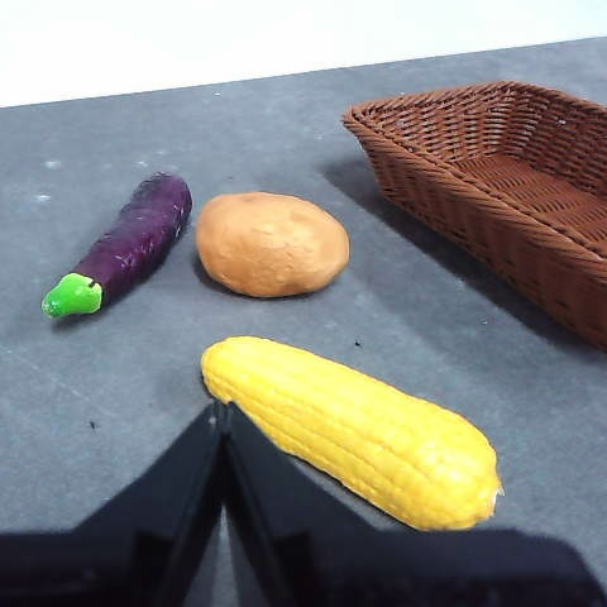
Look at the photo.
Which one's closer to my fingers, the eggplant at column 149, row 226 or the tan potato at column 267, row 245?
Considering the eggplant at column 149, row 226 and the tan potato at column 267, row 245, the one nearest the gripper tips turns out to be the tan potato.
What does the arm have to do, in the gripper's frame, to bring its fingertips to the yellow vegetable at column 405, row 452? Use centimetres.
The end effector reaches the yellow vegetable at column 405, row 452 with its fingertips after moving 6.6 centimeters to the right, 5.0 centimeters down and 6.0 centimeters forward.
